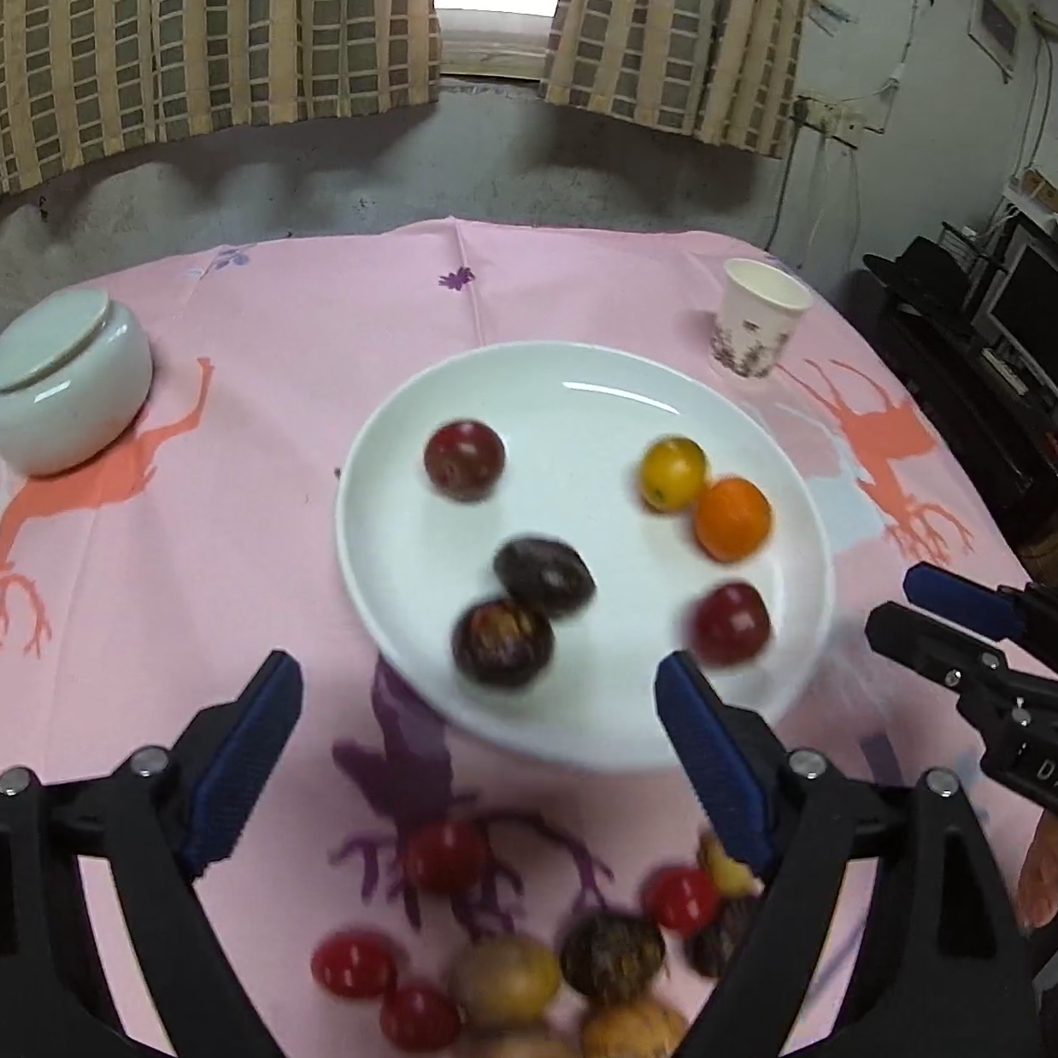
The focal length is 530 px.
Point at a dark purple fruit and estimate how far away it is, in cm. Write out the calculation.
Location: (545, 574)
Endpoints: (499, 550), (590, 597)
Span in pixels = sqrt((590 - 499)^2 + (597 - 550)^2) = 102 px
Real span: about 4.4 cm
Distance = focal length * real span / span in pixels = 530 * 4.4 / 102 = 22.9 cm
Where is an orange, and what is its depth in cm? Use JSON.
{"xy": [731, 508], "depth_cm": 24.1}
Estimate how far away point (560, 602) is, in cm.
21.7
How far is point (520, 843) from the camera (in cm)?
17.8
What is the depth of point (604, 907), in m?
0.162
